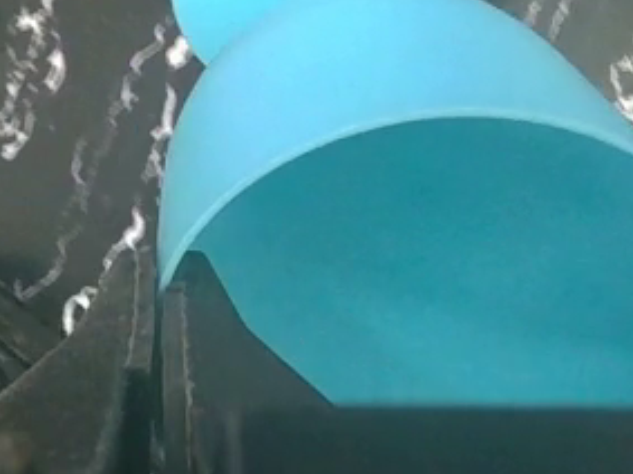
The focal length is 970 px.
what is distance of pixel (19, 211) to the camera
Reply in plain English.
Approximately 59.5 centimetres.
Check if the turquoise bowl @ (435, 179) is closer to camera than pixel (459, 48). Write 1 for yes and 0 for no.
0
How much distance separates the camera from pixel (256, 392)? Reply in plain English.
That's 8.9 centimetres.
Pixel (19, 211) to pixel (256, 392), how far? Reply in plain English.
~53.9 centimetres
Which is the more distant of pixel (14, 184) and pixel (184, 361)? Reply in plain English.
Pixel (14, 184) is farther.
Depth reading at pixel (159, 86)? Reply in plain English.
It's 55.9 centimetres away.
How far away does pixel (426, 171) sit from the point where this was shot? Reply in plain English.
18.8 centimetres from the camera.
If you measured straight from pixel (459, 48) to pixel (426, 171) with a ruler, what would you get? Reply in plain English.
It comes to 5.5 centimetres.
